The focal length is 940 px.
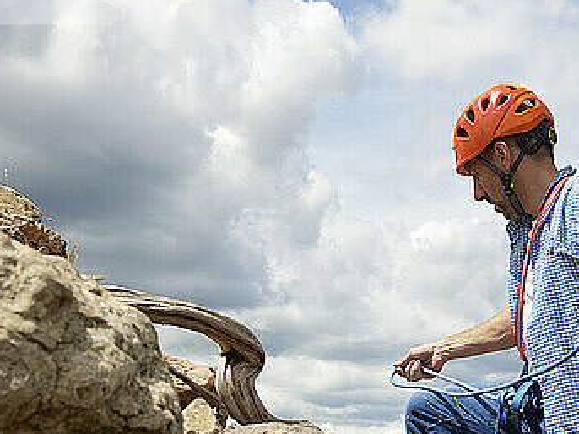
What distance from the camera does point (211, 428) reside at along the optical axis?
449 cm

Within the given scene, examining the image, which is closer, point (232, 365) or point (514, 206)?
point (514, 206)

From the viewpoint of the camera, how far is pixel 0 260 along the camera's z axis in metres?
3.04

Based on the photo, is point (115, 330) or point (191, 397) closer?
point (115, 330)

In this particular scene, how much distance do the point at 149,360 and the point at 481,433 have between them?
300 cm

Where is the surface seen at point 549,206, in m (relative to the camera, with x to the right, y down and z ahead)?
(1.55, -0.06, 5.54)

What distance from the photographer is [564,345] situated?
522cm

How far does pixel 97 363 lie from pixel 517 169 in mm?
3481

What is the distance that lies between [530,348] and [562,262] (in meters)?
0.54

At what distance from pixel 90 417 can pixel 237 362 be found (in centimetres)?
418

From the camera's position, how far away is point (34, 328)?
2.95m

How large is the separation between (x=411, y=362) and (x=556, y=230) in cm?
144

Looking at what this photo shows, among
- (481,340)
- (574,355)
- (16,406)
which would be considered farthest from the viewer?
(481,340)

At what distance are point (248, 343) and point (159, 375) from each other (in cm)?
390

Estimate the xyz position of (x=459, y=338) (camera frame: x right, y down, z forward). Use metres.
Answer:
(1.16, 0.83, 6.33)

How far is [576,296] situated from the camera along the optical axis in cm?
523

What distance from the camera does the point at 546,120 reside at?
5877 mm

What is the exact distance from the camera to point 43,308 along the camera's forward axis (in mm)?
3013

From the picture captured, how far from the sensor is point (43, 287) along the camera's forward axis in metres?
3.02

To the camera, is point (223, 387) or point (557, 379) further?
point (223, 387)

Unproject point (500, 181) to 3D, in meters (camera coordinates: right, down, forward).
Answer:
(1.33, -0.22, 5.86)

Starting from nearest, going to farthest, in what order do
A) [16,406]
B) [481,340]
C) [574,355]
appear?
[16,406] → [574,355] → [481,340]

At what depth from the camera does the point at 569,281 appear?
528cm
